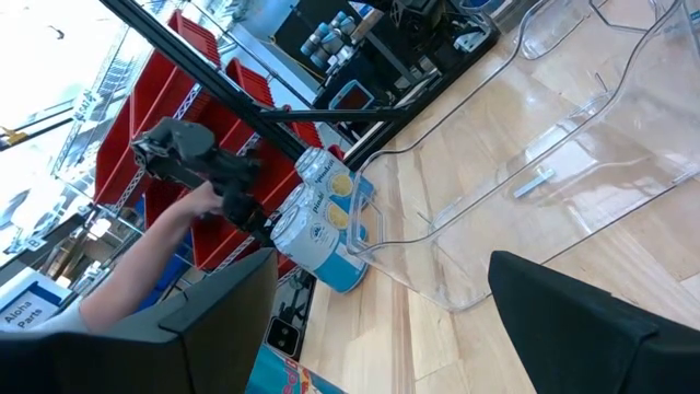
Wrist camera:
From the lens, point <400, 129> is about 29.3 in away.
Looking at point <515, 342> and point <92, 140>, the camera sits closer to point <515, 342>.
Of the pair point <47, 218> and point <200, 337>, the one farther out is point <47, 218>.
Seen from the camera, point <488, 372> lies at a depth of 9.5 in.
